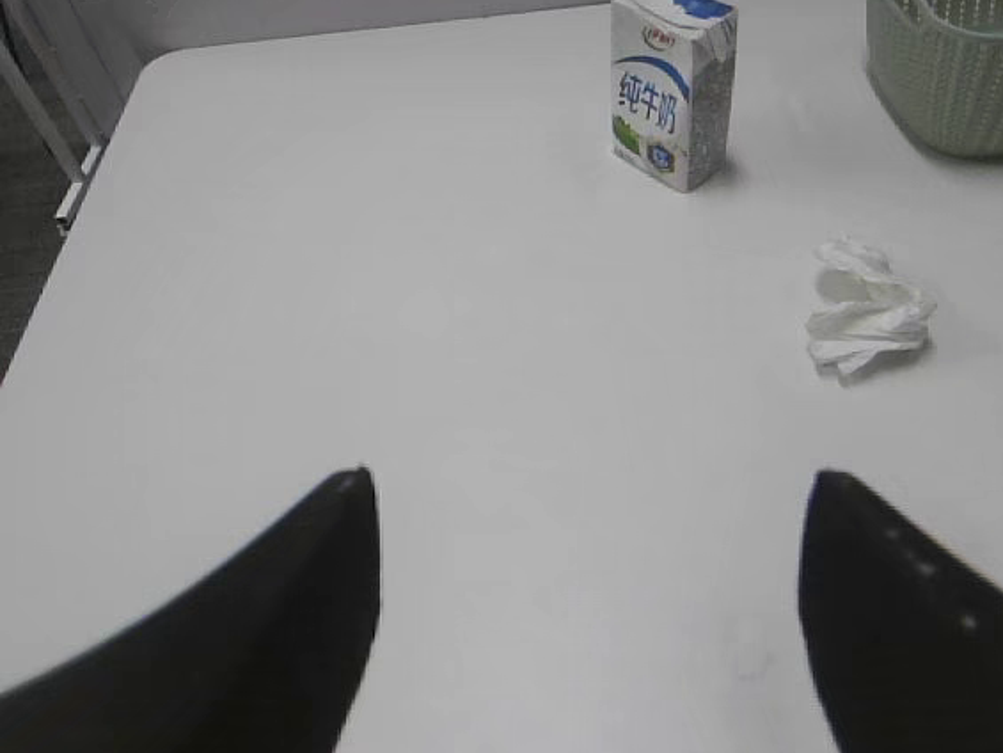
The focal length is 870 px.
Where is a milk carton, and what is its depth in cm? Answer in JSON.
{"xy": [675, 84], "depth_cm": 46.4}
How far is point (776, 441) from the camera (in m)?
0.390
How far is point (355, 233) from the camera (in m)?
0.511
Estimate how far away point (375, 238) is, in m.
0.507
